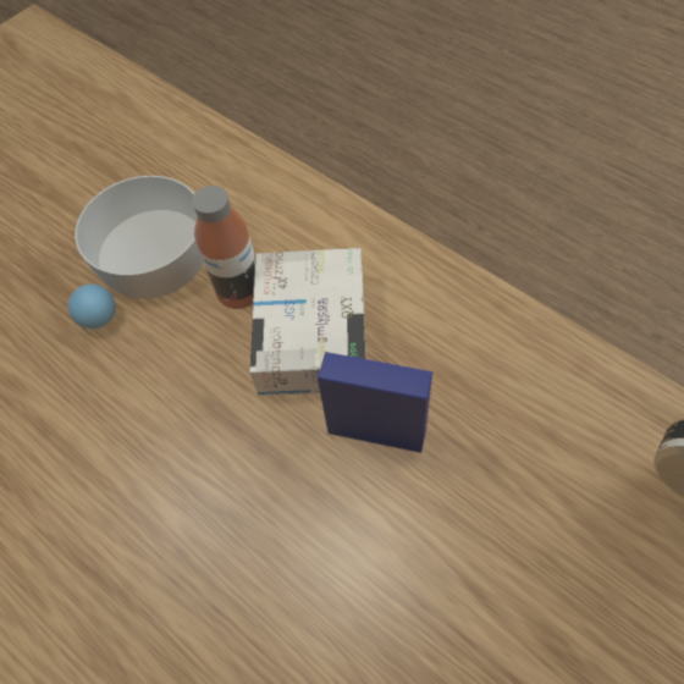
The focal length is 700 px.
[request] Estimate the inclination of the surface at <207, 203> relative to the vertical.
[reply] 90°
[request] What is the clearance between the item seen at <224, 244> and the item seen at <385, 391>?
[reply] 0.141 meters
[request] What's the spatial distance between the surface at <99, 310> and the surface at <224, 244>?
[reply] 0.144 meters
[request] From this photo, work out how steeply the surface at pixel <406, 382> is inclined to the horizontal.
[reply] 0°
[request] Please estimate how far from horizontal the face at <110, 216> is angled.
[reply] 80°
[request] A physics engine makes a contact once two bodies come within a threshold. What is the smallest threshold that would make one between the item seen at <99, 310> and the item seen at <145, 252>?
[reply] 0.006 meters
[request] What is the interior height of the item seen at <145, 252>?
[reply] 0.044 meters
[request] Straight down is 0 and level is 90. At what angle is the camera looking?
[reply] 31°
